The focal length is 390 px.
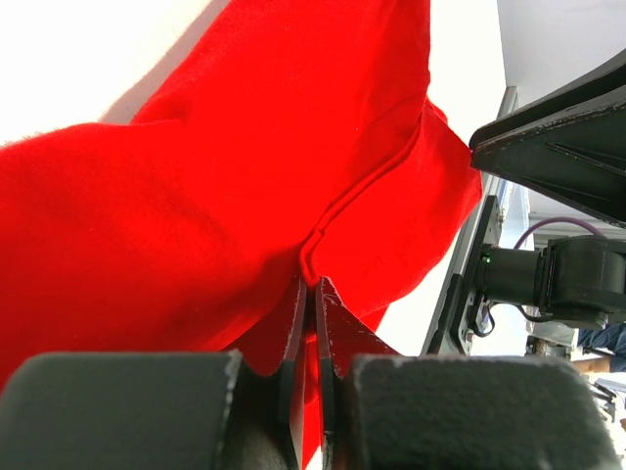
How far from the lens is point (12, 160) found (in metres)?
0.084

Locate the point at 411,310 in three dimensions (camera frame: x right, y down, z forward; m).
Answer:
(0.079, 0.057, 0.315)

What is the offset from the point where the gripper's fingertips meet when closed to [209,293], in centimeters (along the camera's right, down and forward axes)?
(-3.3, 0.0, -2.3)

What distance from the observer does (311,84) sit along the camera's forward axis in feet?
0.522

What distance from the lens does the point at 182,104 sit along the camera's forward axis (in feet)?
0.357

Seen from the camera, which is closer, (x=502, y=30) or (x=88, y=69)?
(x=88, y=69)

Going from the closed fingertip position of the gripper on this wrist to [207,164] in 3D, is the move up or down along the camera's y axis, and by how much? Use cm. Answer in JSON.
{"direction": "up", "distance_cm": 4.1}

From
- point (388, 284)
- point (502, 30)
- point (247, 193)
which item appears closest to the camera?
point (247, 193)

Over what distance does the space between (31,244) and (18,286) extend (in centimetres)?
1.0

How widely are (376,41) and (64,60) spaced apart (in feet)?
0.470

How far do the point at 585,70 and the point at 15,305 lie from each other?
0.657 meters

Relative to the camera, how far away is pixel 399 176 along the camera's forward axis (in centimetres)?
19.6

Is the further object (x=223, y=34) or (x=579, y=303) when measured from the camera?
(x=579, y=303)

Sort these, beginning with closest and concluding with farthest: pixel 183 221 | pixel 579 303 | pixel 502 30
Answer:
pixel 183 221 < pixel 579 303 < pixel 502 30

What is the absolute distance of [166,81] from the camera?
11.2 cm

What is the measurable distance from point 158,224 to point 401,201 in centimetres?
12.7

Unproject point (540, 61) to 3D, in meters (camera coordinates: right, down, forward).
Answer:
(0.312, -0.249, 0.526)

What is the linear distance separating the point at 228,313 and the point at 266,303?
19 millimetres

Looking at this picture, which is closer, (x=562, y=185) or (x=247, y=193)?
(x=247, y=193)

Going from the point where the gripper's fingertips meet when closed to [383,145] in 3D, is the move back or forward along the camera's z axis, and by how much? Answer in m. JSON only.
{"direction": "forward", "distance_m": 0.046}

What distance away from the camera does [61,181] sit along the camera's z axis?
90 mm

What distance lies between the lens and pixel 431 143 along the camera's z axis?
0.213 m

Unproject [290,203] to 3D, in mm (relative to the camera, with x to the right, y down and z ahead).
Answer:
(-10, -16, 158)

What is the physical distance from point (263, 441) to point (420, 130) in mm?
183

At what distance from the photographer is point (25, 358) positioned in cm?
9.2

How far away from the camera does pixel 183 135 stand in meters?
0.109

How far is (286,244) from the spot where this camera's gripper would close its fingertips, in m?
0.020
